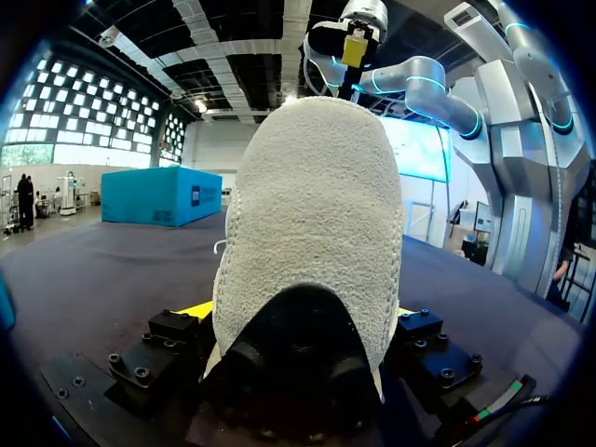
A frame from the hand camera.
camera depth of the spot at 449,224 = 2.37 m.
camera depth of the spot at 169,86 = 3.52 m.
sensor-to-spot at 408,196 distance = 3.09 m.
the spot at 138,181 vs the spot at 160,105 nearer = The spot at 138,181.
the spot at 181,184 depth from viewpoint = 0.39 m.
